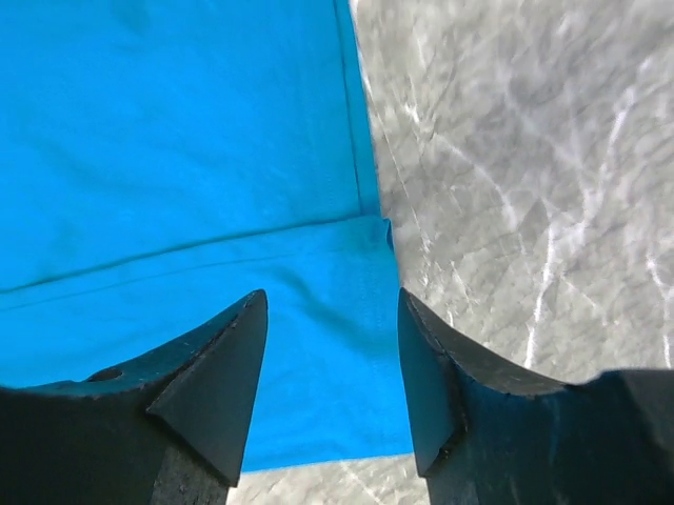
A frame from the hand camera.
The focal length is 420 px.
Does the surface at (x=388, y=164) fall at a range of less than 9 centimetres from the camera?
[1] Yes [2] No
2
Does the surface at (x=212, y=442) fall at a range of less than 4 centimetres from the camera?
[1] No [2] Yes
1
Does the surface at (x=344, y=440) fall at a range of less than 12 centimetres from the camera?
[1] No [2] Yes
1
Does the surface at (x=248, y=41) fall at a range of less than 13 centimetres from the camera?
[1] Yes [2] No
2
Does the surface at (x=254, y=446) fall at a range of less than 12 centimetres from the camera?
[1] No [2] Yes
1
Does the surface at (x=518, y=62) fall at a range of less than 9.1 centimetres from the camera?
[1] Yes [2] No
2
